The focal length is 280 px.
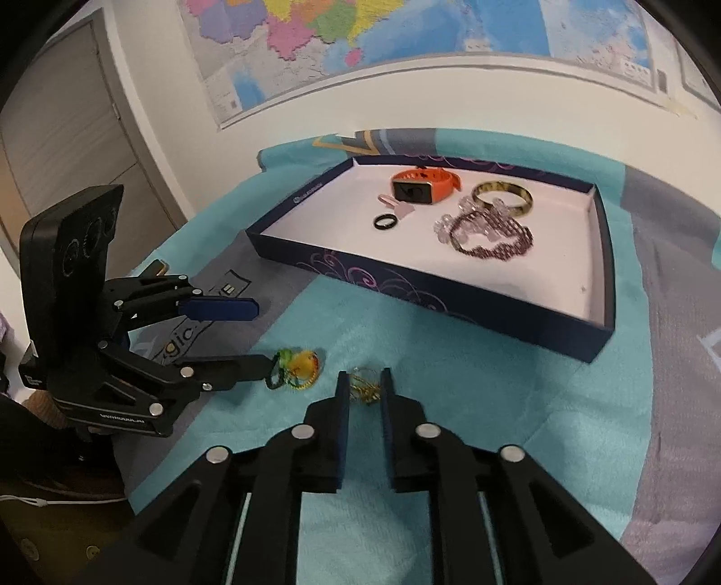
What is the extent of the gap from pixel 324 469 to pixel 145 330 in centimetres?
29.1

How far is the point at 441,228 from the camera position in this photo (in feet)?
0.71

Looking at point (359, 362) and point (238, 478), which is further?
point (359, 362)

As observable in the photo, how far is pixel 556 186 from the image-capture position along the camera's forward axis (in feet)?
0.66

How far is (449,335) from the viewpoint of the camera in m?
0.15

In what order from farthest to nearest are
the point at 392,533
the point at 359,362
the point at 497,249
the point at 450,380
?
1. the point at 497,249
2. the point at 359,362
3. the point at 450,380
4. the point at 392,533

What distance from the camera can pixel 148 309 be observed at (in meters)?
0.15

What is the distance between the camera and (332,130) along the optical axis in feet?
1.37

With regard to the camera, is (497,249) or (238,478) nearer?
(238,478)

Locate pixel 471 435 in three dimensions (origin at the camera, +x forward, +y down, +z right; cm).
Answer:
(11.2, 5.8, 5.1)

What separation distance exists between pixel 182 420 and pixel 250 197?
0.39 metres

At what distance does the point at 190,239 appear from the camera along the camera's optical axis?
37.5 cm

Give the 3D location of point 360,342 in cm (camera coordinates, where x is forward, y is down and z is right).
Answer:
(16.6, 1.9, -0.1)

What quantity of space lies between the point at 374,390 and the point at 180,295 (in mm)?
148

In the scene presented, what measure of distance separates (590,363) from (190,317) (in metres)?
0.26

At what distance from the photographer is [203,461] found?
0.06 meters

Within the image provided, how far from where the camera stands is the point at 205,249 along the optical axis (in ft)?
1.07

